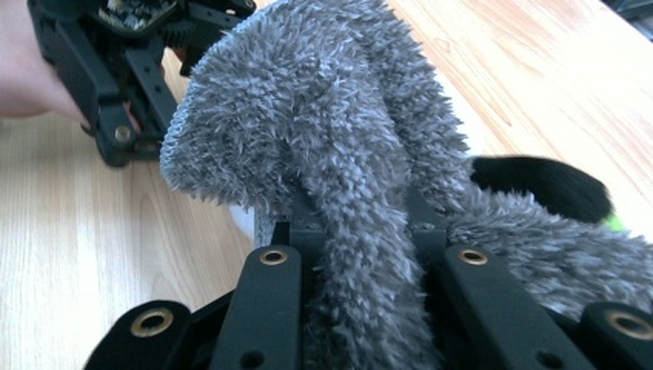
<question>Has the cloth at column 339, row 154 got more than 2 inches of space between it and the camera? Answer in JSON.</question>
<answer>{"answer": true}</answer>
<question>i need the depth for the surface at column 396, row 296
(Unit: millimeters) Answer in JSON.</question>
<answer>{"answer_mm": 71}</answer>
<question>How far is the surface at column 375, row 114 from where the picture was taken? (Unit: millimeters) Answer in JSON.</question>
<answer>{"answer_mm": 86}</answer>
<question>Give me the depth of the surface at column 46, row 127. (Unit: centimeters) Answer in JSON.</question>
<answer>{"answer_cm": 26.4}</answer>
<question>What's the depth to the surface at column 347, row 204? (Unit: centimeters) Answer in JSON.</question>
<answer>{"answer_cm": 7.8}</answer>
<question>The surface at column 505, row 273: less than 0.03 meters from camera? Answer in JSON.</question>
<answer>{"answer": false}</answer>
